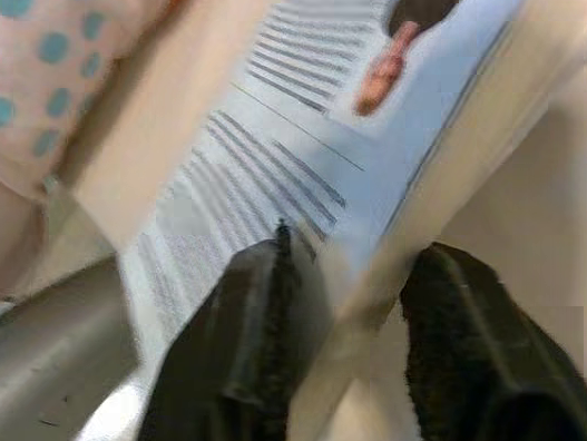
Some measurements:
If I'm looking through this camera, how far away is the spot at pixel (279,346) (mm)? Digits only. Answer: 69
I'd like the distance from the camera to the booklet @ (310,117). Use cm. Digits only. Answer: 12.4
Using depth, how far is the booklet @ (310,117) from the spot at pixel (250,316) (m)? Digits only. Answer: 0.071
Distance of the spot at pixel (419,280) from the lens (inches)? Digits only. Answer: 3.3
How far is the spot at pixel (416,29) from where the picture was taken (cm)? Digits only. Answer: 9.5
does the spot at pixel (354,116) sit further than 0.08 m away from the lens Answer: yes
